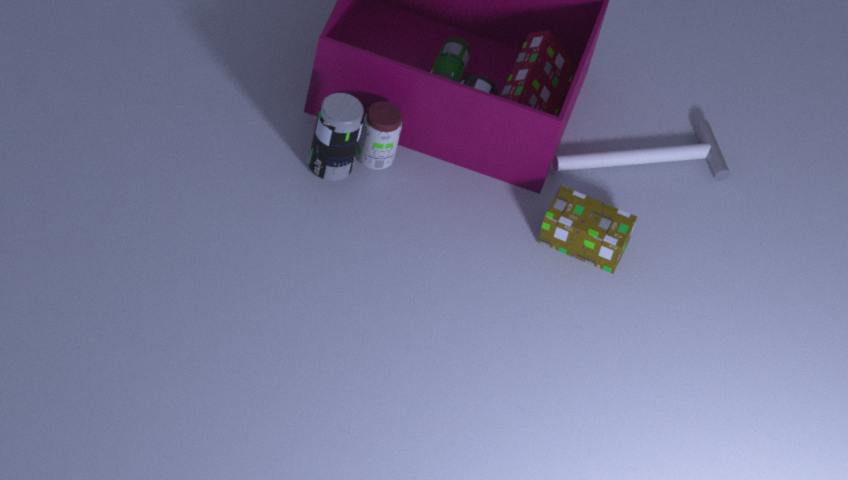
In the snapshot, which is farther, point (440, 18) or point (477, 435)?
point (440, 18)

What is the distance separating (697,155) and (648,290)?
11.80 inches

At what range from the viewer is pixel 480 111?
15.324 ft

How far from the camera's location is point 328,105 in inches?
181.77

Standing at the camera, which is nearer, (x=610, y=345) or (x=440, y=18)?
(x=610, y=345)

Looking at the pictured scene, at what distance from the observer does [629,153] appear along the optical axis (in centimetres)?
481.8

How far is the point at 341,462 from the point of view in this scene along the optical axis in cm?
434.6

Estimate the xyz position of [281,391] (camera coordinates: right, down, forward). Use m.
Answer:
(-0.210, 0.223, 4.412)

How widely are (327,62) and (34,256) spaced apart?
0.564m

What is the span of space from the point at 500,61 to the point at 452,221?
1.216 feet

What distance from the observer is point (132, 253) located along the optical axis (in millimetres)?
4535

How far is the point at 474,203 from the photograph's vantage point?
472.3 centimetres

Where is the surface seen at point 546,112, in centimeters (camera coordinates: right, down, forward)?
(19.6, -20.4, 480.3)

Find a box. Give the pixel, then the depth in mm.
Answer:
(587,229), 4640 mm

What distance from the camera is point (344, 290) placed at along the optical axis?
4.560m

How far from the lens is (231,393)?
4393 mm

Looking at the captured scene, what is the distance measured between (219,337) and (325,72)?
0.503 meters

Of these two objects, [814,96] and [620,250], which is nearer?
[620,250]
